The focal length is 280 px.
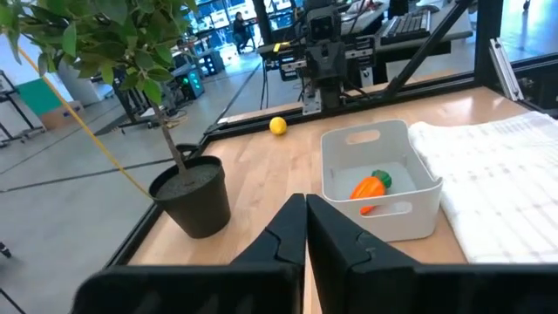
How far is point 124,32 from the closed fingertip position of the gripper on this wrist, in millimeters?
304

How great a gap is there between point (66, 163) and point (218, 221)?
4.360m

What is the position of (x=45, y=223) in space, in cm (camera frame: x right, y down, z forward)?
(-208.5, 56.5, 247.0)

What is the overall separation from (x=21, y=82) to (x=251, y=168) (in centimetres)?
632.3

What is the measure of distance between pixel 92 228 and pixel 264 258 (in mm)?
2652

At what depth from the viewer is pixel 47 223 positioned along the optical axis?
246.1 cm

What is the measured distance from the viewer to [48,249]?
210.3cm

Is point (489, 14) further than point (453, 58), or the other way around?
point (453, 58)

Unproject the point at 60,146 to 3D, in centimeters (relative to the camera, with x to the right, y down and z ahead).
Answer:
(-362.0, -21.1, 457.9)

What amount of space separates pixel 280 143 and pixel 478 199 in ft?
1.414

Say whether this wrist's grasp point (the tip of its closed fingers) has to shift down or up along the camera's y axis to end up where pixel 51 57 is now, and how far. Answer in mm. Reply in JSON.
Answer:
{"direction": "up", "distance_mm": 138}

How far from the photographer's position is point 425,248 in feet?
1.106

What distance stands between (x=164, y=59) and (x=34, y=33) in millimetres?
139

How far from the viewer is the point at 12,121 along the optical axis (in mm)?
5072

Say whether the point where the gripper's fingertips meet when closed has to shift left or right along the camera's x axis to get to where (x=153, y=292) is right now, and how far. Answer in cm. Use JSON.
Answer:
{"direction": "left", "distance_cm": 2.6}

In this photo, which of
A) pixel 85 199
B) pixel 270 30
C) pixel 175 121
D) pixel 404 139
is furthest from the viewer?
pixel 175 121

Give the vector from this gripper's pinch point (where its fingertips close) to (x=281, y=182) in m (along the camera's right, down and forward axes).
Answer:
(-0.010, 0.025, 0.434)

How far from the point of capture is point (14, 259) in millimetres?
2098

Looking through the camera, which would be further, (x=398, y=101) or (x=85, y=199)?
(x=85, y=199)

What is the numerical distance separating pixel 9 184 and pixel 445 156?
16.368ft

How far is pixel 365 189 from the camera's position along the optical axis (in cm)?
40.3

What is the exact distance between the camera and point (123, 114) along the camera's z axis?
4717 millimetres

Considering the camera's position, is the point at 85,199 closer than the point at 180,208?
No

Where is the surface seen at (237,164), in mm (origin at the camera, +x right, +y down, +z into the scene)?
(-101, 11, 656)

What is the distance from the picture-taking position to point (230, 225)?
47.2cm

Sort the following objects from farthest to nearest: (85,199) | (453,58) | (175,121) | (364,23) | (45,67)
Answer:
(175,121) > (85,199) > (364,23) > (453,58) > (45,67)

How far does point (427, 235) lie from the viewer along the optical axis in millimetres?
345
